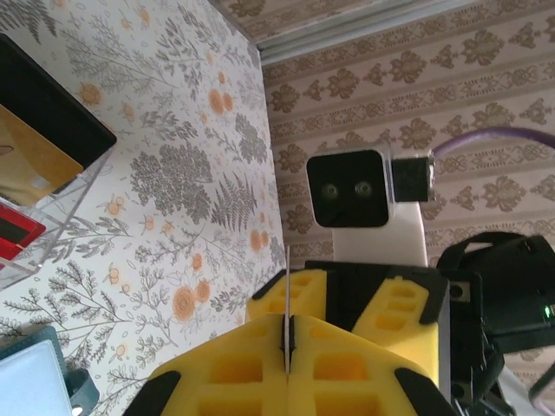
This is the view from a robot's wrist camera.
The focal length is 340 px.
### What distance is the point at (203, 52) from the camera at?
about 50.6cm

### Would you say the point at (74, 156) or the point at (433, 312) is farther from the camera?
the point at (74, 156)

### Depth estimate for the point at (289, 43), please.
about 74.4cm

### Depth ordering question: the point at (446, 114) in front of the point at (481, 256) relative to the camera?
no

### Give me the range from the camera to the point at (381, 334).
about 10.9cm

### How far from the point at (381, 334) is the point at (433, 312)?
about 2.2cm

